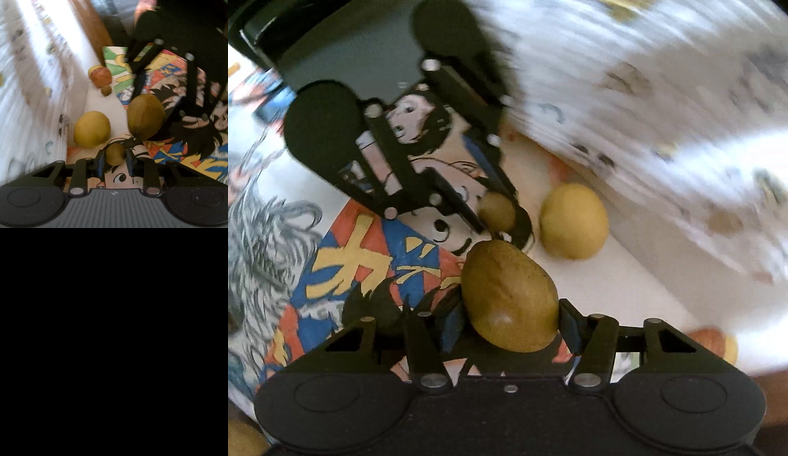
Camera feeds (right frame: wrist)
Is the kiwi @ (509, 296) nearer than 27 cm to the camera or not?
yes
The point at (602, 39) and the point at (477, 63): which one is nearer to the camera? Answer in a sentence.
Between the point at (477, 63) and the point at (602, 39), the nearer to the camera turns out to be the point at (602, 39).
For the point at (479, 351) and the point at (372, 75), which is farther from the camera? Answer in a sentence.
Given the point at (479, 351) and the point at (372, 75), the farther one from the lens is the point at (479, 351).
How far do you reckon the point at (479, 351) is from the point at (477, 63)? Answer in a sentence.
The distance separating the point at (479, 351) and the point at (477, 63) is roughly 17.8 cm.
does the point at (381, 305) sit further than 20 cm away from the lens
no
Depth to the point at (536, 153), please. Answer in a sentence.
The point at (536, 153) sits 22.3 cm from the camera.
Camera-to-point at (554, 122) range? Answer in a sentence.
The point at (554, 122) is at a depth of 17.5 cm.
